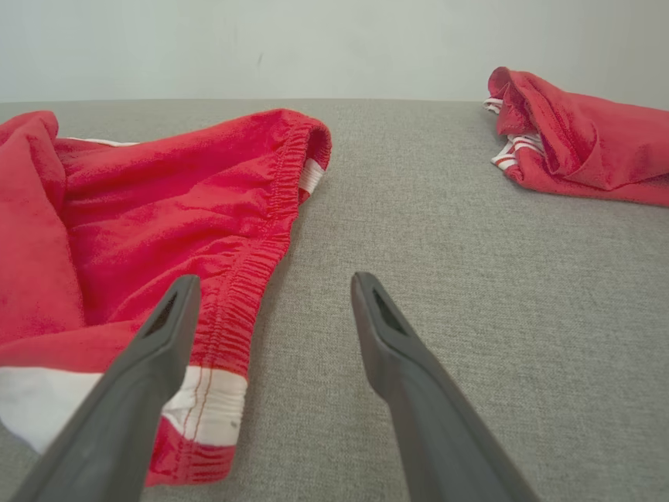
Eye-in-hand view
<question>Distance of pixel (321, 169) from the lens?</question>
<answer>~235 mm.</answer>
<question>Compute the depth of pixel (220, 15) in camera coordinates.</question>
<answer>~548 mm.</answer>
<question>For the log: distance between pixel (220, 15) and pixel (397, 193)?</question>
<answer>~469 mm.</answer>
<question>Give the depth of pixel (397, 193) relative to the camera.</question>
<answer>~255 mm.</answer>
<question>How far back from the lens is pixel (194, 240)?</question>
<answer>~185 mm.</answer>
